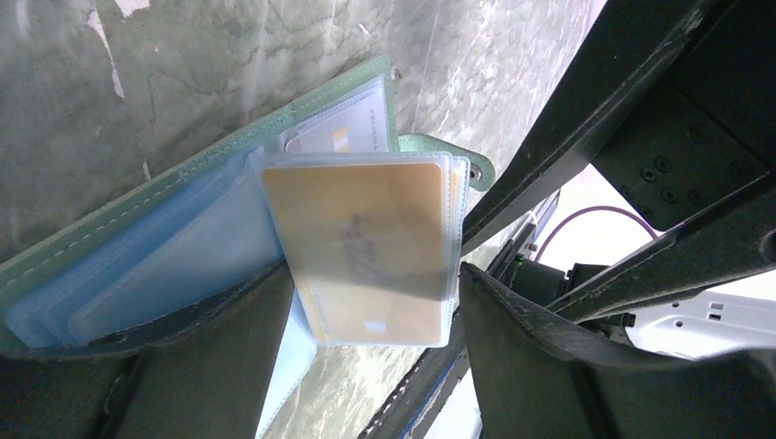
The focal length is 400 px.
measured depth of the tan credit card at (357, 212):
12.6 cm.
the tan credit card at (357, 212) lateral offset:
Left by 0.3 cm.
